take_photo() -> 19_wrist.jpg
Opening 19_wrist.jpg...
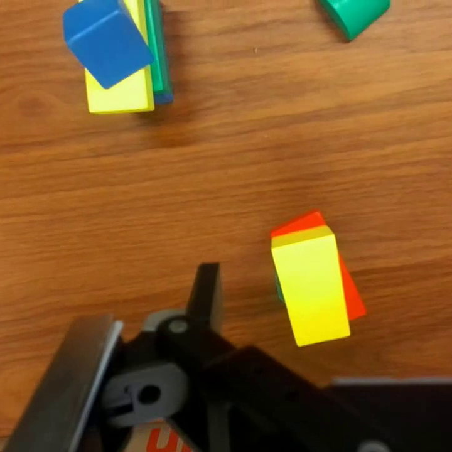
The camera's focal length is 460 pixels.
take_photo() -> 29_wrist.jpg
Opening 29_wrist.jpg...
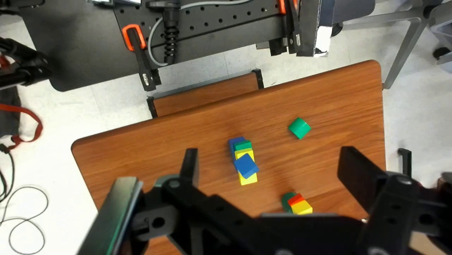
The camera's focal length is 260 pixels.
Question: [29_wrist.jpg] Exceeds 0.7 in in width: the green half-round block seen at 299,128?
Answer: yes

